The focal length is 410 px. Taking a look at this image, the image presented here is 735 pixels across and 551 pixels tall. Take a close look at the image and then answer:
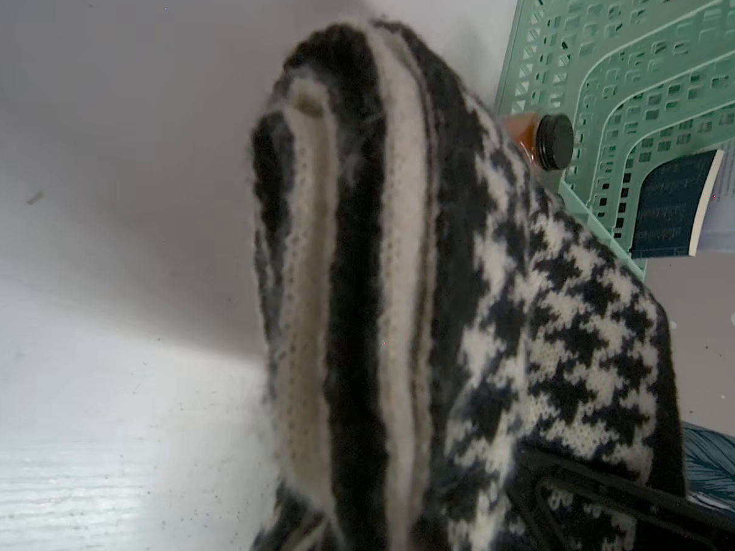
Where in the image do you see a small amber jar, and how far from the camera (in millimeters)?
(542, 138), 315 millimeters

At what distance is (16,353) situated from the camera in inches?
7.75

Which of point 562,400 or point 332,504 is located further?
point 562,400

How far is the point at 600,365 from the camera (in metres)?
0.163

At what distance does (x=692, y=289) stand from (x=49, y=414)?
77.4 cm

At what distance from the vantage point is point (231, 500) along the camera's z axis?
27.9 cm

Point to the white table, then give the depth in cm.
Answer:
(24,268), 19.4 cm

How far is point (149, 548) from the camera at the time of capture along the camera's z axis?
248 millimetres

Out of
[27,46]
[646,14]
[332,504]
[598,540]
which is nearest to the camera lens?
[332,504]

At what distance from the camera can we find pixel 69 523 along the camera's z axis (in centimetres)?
22.1

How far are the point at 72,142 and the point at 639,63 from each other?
1.585 feet

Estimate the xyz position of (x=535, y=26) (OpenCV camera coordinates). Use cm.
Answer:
(18.4, -25.5, 42.6)

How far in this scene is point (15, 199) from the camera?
0.618 feet

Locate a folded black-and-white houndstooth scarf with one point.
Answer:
[439, 301]

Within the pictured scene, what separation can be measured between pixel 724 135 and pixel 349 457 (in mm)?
622

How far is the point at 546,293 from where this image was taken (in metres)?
0.154

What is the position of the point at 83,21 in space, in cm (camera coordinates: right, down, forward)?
(-13.4, -11.4, 19.5)

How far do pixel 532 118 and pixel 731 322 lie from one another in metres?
0.503

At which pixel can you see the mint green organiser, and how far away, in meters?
[696, 46], 0.370 meters

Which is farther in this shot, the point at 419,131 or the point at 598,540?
the point at 598,540

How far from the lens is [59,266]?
20.2 cm
